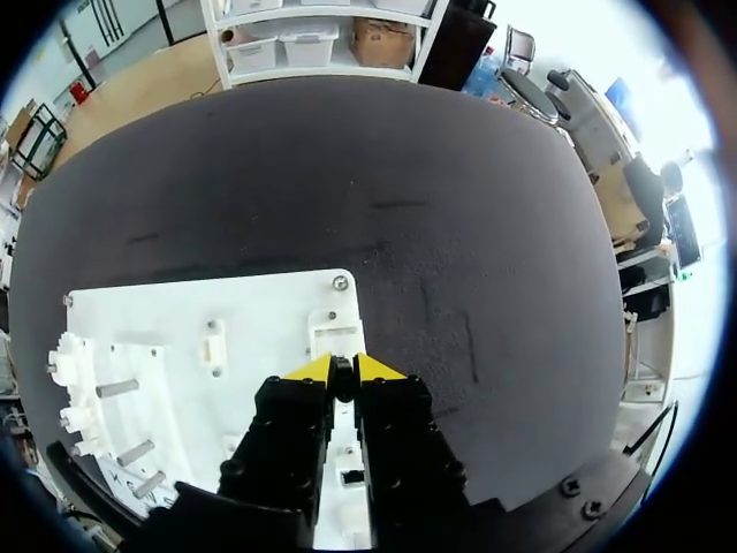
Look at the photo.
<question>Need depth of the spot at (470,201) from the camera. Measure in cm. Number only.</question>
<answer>19.0</answer>
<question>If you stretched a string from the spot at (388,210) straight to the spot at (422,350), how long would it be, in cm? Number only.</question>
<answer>10.3</answer>
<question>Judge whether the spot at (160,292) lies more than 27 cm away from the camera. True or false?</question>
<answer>False.</answer>
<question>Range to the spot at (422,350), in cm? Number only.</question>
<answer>15.5</answer>
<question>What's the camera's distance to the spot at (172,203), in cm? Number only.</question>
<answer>15.5</answer>
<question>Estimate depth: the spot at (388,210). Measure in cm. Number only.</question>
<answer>17.6</answer>
